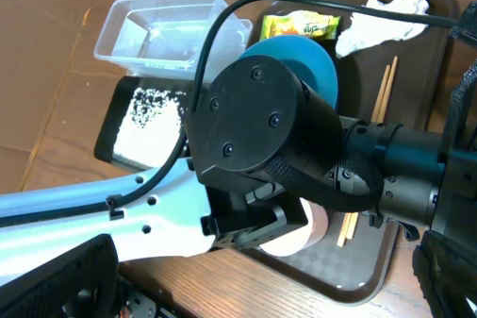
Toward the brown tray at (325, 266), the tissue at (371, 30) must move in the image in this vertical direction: down.
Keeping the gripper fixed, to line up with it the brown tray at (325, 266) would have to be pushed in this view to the left.
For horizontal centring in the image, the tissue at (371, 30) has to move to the left.
